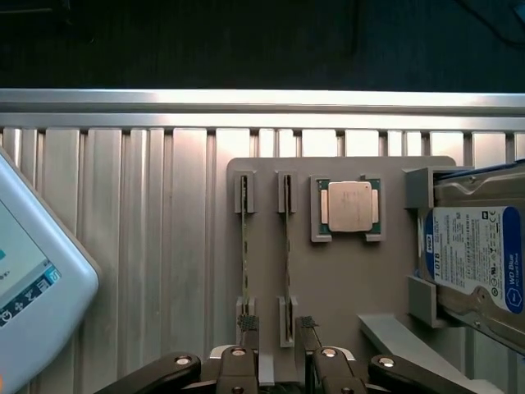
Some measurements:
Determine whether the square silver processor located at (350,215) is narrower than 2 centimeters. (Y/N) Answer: N
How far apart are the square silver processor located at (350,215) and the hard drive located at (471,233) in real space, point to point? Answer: Roughly 9.0 centimeters
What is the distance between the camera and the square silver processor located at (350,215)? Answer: Roughly 27.5 centimeters
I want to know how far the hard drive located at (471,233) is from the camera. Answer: Roughly 21.1 centimeters
